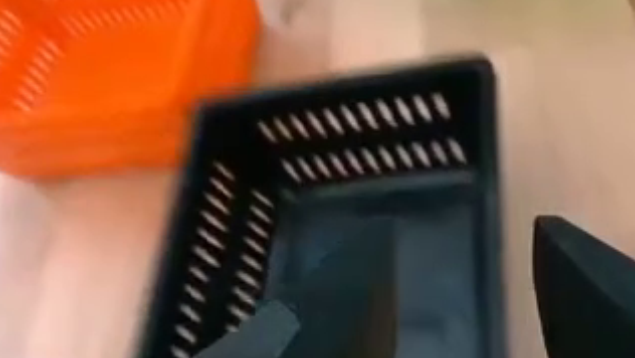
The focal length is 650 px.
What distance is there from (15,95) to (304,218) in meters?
0.194

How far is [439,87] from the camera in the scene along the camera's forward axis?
221 millimetres

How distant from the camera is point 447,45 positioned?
0.970ft

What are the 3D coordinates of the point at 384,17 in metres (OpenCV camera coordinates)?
(0.034, -0.081, 0.320)

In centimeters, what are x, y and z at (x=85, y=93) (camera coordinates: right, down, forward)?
(-12.7, -4.8, 37.9)

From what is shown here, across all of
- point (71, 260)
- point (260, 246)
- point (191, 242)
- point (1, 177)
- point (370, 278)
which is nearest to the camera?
point (370, 278)

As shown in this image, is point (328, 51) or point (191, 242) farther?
point (328, 51)

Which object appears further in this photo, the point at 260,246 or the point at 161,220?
the point at 161,220

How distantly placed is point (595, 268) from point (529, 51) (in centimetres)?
21.6

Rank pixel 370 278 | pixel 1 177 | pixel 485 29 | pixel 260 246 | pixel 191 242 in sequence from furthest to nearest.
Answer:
pixel 1 177, pixel 485 29, pixel 260 246, pixel 191 242, pixel 370 278

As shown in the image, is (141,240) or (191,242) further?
(141,240)

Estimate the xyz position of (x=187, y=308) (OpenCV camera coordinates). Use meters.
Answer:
(-0.041, 0.042, 0.223)

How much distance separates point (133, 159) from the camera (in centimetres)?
32.4

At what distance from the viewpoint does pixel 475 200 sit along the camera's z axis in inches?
9.79

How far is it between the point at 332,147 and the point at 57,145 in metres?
0.137

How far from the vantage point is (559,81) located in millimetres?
262

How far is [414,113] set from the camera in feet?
0.765

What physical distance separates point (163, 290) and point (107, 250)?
0.365 ft

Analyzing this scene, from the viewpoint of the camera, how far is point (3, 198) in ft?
1.198

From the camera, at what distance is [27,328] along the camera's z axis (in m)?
0.313

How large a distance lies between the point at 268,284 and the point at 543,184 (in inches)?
4.48

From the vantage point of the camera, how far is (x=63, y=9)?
38.5 cm

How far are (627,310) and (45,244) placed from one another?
1.029 ft
